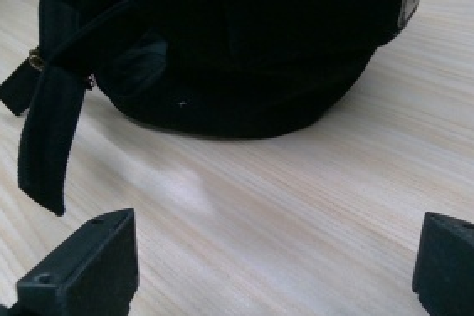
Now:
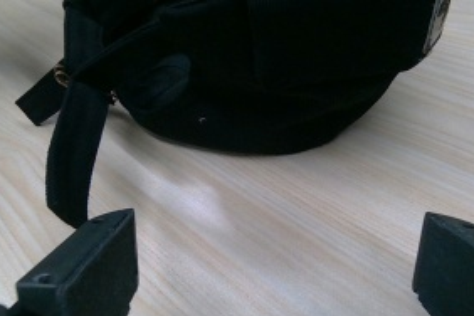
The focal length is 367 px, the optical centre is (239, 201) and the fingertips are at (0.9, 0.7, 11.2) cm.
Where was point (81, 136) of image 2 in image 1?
[56, 120]
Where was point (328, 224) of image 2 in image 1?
[310, 204]
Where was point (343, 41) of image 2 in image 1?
[316, 15]
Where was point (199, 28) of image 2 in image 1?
[171, 5]
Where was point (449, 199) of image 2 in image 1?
[430, 176]
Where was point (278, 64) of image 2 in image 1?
[252, 41]
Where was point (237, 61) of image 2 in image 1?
[212, 39]
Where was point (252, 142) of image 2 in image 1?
[233, 125]
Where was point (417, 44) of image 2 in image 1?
[392, 16]
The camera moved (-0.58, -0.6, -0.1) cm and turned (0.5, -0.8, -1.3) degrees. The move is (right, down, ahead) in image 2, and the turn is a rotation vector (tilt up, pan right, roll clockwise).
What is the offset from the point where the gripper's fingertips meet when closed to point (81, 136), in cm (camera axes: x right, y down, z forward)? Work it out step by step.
Same point in image 1: (56, 120)
Lens distortion: small
Corrected for the turn = (56, 120) rotated by (-0.5, 0.8, 1.3) degrees = (65, 120)
Parallax in x = 65 − 81 = -16 px
Pixels from centre = 65 − 239 = -174 px
Depth = (focal length × move right − pixels from centre × move ahead) ÷ parallax = (367 × (-0.58) − (-174) × (-0.1)) ÷ (-16) = (-212.86 − 17.4) ÷ (-16) = -230.26 ÷ (-16) = 14.4 cm
Right of the camera = (x − centre x) × depth ÷ focal length = (81 − 239) × 14.4 ÷ 367 = -6.2 cm
Down from the camera = (y − centre y) × depth ÷ focal length = (136 − 201) × 14.4 ÷ 367 = -2.6 cm
From the fingertips = (right, down, depth) − fingertips = (-6.2, -2.6, 14.4) − (0.9, 0.7, 11.2) = (-7.1, -3.3, 3.2) cm
Between the fingers? no
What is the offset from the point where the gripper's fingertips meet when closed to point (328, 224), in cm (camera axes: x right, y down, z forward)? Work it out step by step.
Same point in image 1: (310, 204)
Lens distortion: small
Corrected for the turn = (310, 204) rotated by (-0.5, 0.8, 1.3) degrees = (315, 209)
Parallax in y = 209 − 224 = -15 px
Pixels from centre = 209 − 201 = 8 px
Depth = (focal length × move down − pixels from centre × move ahead) ÷ parallax = (367 × (-0.6) − 8 × (-0.1)) ÷ (-15) = (-220.2 − (-0.8)) ÷ (-15) = -219.4 ÷ (-15) = 14.6 cm
Right of the camera = (x − centre x) × depth ÷ focal length = (328 − 239) × 14.6 ÷ 367 = 3.5 cm
Down from the camera = (y − centre y) × depth ÷ focal length = (224 − 201) × 14.6 ÷ 367 = 0.9 cm
From the fingertips = (right, down, depth) − fingertips = (3.5, 0.9, 14.6) − (0.9, 0.7, 11.2) = (2.6, 0.2, 3.4) cm
Between the fingers? no
